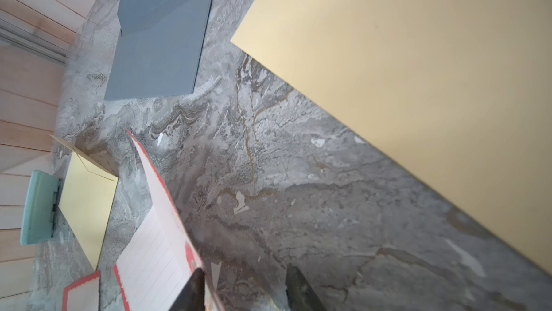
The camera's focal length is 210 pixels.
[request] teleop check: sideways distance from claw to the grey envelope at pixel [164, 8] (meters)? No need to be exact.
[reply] left by 0.10
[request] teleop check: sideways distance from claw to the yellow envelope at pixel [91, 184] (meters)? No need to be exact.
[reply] left by 0.24
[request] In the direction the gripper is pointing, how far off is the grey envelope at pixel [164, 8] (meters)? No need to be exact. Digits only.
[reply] 0.23
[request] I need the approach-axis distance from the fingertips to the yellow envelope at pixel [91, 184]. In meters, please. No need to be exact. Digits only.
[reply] 0.20
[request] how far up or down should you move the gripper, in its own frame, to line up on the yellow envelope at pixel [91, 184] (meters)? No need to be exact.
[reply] down by 0.08
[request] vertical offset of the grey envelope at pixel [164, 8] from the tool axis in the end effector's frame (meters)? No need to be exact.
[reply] up by 0.13
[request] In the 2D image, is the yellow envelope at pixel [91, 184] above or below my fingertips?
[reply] above
